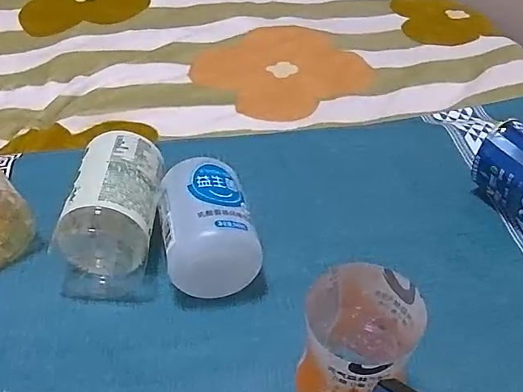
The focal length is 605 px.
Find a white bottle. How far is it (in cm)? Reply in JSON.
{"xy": [213, 224], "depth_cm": 35.7}
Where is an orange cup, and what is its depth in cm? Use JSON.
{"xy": [358, 348], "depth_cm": 26.0}
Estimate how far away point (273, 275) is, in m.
0.404
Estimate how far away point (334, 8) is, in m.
1.073
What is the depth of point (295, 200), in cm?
45.4
